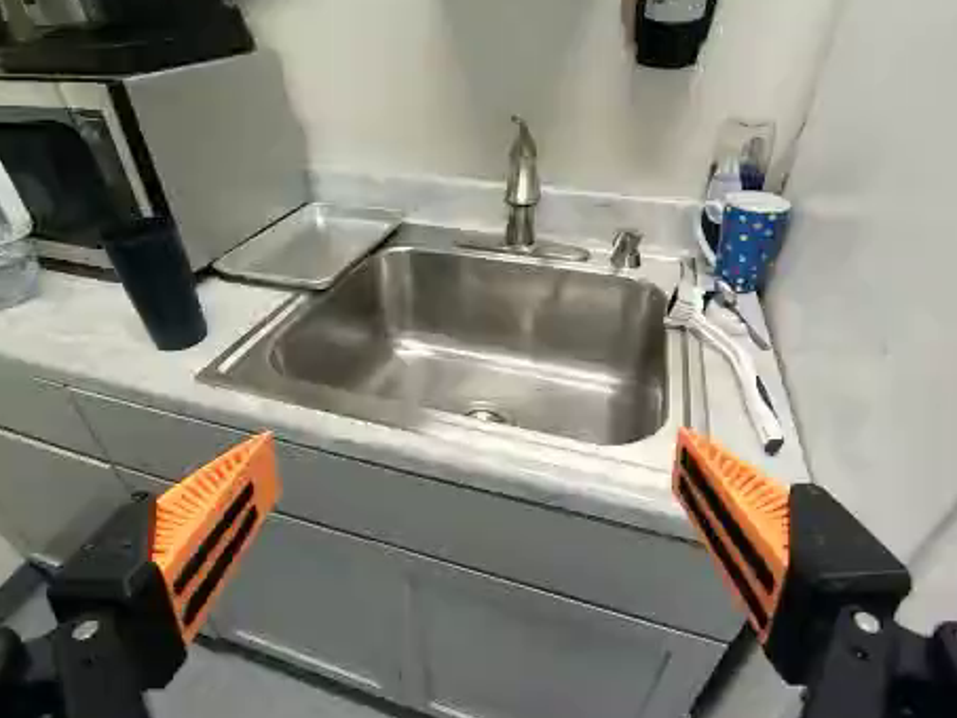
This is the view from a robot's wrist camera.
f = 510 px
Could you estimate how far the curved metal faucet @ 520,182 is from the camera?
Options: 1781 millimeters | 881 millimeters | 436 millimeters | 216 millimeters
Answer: 881 millimeters
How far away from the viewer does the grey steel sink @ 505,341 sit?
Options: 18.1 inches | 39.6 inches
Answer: 39.6 inches
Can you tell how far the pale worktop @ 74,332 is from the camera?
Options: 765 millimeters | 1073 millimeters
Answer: 765 millimeters
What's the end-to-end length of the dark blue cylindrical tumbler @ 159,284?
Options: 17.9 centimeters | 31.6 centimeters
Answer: 17.9 centimeters
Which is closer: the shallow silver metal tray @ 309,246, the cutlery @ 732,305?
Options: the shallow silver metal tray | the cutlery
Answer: the cutlery
